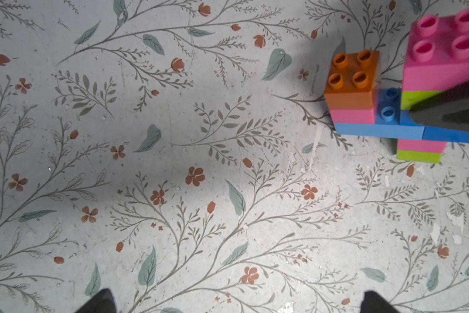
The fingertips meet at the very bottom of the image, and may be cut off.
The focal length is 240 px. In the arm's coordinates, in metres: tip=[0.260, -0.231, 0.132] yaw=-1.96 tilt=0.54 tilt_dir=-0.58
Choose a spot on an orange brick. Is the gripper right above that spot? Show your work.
Orange brick: at (352, 86)
Spot straight below the gripper: (230, 238)
Offset right in the picture ≈ 0.079 m
Offset up in the picture ≈ 0.107 m
Picture right, in the arm's axes = (cos(yaw), sin(yaw)) = (cos(-1.96), sin(-1.96)) = (-0.379, -0.925)
Picture up, in the arm's axes = (-sin(yaw), cos(yaw)) = (0.925, -0.379)
Move = offset right × picture right + offset up × picture up = 0.079 × (-0.379, -0.925) + 0.107 × (0.925, -0.379) = (0.069, -0.114) m
Goal = tip + move = (0.260, -0.231) + (0.069, -0.114) = (0.329, -0.345) m
Length of the move = √(0.069² + (-0.114)²) = 0.133 m
Lined up (within 0.02 m)? 0.133 ≥ 0.02, so no
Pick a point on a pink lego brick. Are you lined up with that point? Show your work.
Pink lego brick: at (444, 54)
Spot straight below the gripper: (230, 238)
Offset right in the picture ≈ 0.107 m
Offset up in the picture ≈ 0.109 m
Picture right, in the arm's axes = (cos(yaw), sin(yaw)) = (cos(-1.96), sin(-1.96)) = (-0.379, -0.925)
Picture up, in the arm's axes = (-sin(yaw), cos(yaw)) = (0.925, -0.379)
Move = offset right × picture right + offset up × picture up = 0.107 × (-0.379, -0.925) + 0.109 × (0.925, -0.379) = (0.060, -0.140) m
Goal = tip + move = (0.260, -0.231) + (0.060, -0.140) = (0.320, -0.371) m
Length of the move = √(0.060² + (-0.140)²) = 0.152 m
Lined up (within 0.02 m)? 0.152 ≥ 0.02, so no
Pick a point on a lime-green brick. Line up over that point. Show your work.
Lime-green brick: at (409, 155)
Spot straight below the gripper: (230, 238)
Offset right in the picture ≈ 0.153 m
Offset up in the picture ≈ 0.068 m
Picture right, in the arm's axes = (cos(yaw), sin(yaw)) = (cos(-1.96), sin(-1.96)) = (-0.379, -0.925)
Picture up, in the arm's axes = (-sin(yaw), cos(yaw)) = (0.925, -0.379)
Move = offset right × picture right + offset up × picture up = 0.153 × (-0.379, -0.925) + 0.068 × (0.925, -0.379) = (0.005, -0.167) m
Goal = tip + move = (0.260, -0.231) + (0.005, -0.167) = (0.265, -0.398) m
Length of the move = √(0.005² + (-0.167)²) = 0.167 m
Lined up before moving (within 0.02 m)? 0.167 ≥ 0.02, so no
